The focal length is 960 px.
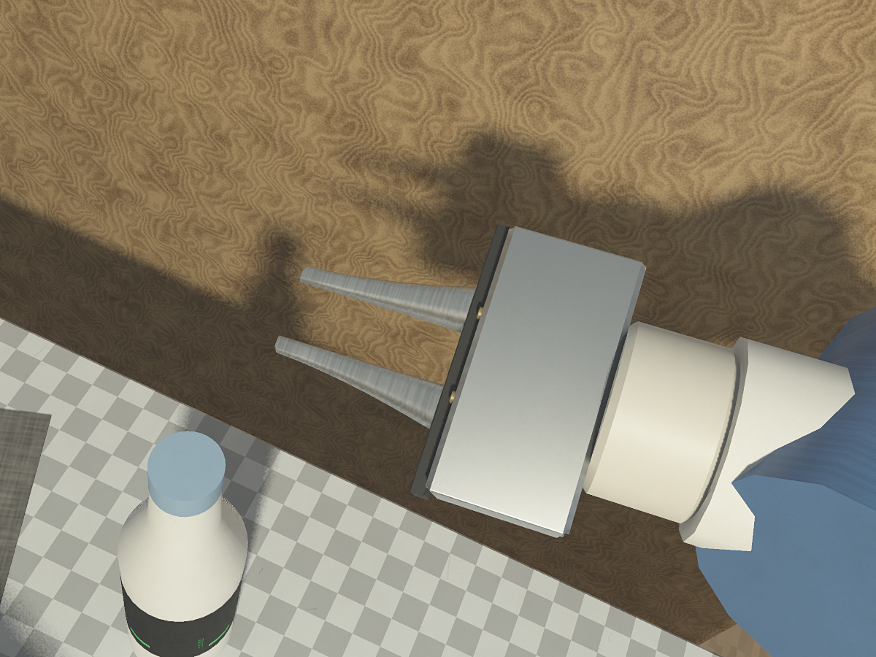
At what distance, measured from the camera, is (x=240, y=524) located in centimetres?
45.8

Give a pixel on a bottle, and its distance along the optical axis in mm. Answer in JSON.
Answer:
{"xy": [182, 553], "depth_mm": 417}

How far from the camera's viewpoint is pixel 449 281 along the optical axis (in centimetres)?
78.0

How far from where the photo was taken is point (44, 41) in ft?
2.421

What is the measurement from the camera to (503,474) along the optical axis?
0.346 metres

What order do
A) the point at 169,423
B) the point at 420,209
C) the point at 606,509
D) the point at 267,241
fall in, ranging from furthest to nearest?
the point at 606,509, the point at 267,241, the point at 420,209, the point at 169,423

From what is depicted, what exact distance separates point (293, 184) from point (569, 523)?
1.587 feet

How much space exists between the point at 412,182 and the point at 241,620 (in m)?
0.328

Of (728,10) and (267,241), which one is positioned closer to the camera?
(728,10)

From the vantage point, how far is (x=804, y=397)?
0.329 m

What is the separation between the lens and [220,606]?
46.5cm

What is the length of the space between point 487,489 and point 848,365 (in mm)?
139

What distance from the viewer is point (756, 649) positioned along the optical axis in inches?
56.75

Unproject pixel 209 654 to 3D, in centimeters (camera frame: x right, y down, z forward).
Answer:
(-12.8, 18.3, 53.8)

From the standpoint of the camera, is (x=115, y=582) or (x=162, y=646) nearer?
(x=162, y=646)

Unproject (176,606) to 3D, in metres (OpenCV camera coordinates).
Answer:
(-0.120, 0.127, 0.439)

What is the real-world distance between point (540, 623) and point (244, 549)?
24.3cm

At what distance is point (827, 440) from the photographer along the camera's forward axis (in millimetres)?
315
